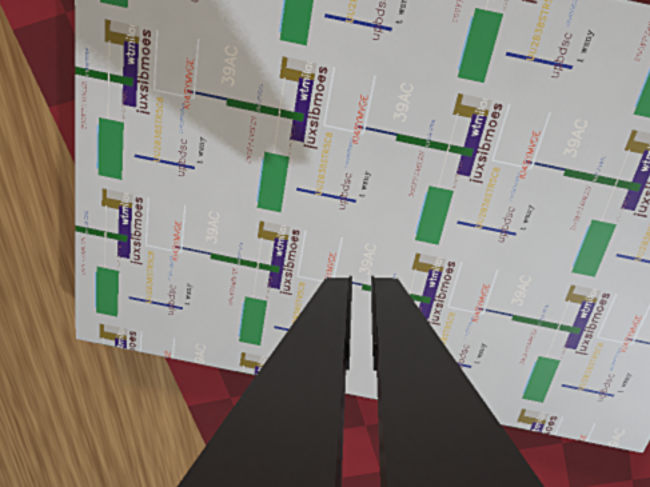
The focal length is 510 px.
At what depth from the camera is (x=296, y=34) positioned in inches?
5.87

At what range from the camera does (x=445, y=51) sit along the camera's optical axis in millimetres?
146

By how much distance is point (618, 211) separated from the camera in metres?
0.158

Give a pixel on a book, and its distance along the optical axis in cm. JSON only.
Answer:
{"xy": [417, 159], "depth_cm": 16.0}

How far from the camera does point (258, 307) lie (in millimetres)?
188

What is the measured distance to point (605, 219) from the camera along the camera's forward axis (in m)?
0.160

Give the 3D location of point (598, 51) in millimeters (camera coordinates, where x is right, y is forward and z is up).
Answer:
(79, 141, 55)

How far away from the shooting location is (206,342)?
0.644 ft

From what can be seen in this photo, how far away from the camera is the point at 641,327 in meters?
0.174

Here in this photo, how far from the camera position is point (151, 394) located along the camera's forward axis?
0.761 feet

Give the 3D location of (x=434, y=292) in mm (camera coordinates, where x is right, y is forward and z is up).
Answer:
(38, 177, -17)
